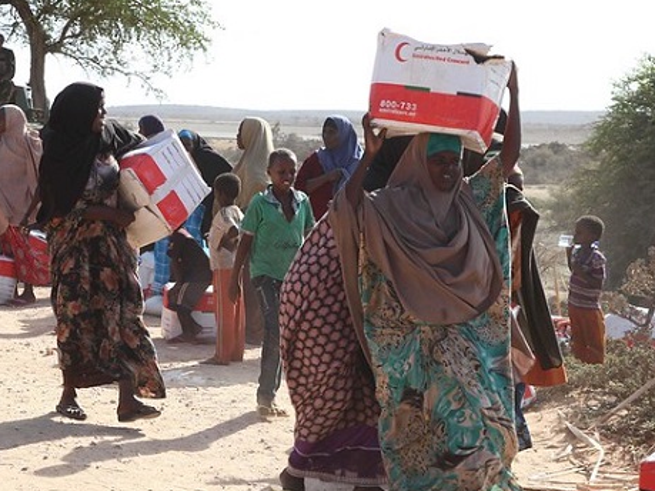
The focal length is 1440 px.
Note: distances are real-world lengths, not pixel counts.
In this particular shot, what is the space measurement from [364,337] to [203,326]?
19.2 feet

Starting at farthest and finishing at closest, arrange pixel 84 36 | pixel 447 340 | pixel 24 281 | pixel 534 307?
pixel 84 36
pixel 24 281
pixel 534 307
pixel 447 340

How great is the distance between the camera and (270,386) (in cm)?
851

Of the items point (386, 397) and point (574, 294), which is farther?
point (574, 294)

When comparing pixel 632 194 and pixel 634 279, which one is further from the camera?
pixel 632 194

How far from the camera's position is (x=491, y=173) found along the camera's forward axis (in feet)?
19.3

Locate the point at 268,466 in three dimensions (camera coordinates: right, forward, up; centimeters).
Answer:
(-30, 732, -112)

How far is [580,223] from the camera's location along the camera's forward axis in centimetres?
1021

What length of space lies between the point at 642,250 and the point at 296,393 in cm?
1218

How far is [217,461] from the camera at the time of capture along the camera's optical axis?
733 centimetres

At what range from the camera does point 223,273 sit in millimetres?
10565

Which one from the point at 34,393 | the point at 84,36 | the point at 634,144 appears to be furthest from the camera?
the point at 84,36

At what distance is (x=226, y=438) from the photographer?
7.93 m

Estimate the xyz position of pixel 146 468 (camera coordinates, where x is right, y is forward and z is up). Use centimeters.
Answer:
(-89, 702, -109)

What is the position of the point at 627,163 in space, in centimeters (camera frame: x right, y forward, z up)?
(375, 1811, 103)

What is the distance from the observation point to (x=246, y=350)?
11.4m

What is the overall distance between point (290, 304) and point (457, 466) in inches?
45.0

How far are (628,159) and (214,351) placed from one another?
851 centimetres

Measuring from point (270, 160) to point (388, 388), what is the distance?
11.4ft

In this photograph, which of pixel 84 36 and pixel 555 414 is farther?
pixel 84 36

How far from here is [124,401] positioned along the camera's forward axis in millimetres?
7813

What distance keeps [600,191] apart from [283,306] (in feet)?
42.2

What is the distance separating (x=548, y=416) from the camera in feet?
29.5
